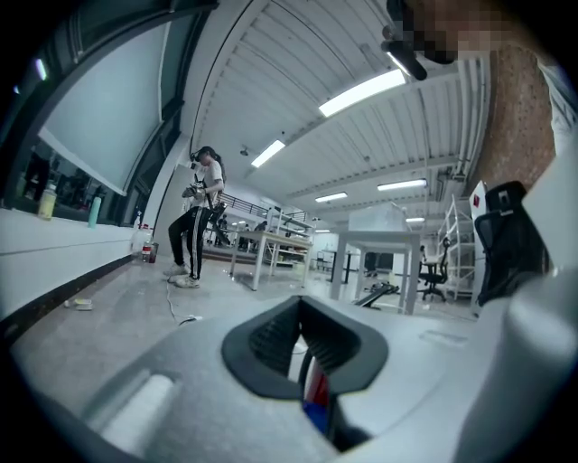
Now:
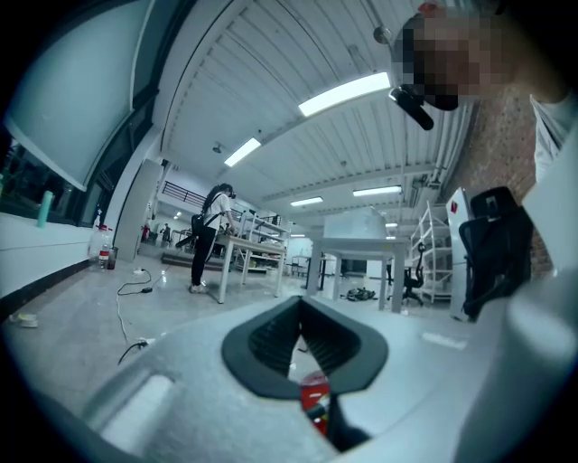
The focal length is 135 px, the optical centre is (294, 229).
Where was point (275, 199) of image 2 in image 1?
[299, 196]
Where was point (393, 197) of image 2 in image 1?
[418, 191]
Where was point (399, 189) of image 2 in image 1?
[424, 182]
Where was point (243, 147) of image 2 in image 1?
[268, 149]
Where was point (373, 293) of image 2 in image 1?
[397, 288]
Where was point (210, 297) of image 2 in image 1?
[245, 285]
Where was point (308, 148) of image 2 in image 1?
[331, 146]
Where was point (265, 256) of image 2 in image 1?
[291, 250]
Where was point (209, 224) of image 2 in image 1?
moved
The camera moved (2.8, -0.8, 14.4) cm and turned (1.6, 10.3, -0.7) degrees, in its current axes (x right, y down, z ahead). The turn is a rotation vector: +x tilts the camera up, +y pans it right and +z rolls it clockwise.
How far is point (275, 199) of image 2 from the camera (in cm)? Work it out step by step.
Match in image 1: (299, 196)
Lens distortion: small
Without the rotation = (299, 196) rotated by (-1.6, -10.3, 0.7) degrees = (275, 200)
Disparity in y = 200 − 199 = 1 px, too small to triangulate
Estimated depth ≈ 452.2 cm
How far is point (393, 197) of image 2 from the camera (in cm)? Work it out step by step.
Match in image 1: (418, 191)
Lens distortion: too large to triangulate
Estimated depth ≈ 362.4 cm
